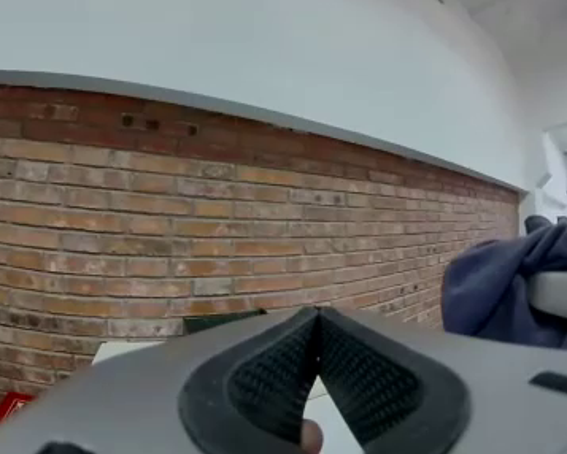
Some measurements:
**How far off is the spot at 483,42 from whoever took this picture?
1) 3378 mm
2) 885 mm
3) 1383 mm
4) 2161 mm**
3

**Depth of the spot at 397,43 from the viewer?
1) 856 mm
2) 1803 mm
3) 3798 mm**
1

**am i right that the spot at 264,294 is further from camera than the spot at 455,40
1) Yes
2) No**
2

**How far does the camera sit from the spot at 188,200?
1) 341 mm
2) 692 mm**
2

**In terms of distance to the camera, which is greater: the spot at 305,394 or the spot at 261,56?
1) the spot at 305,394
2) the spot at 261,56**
2

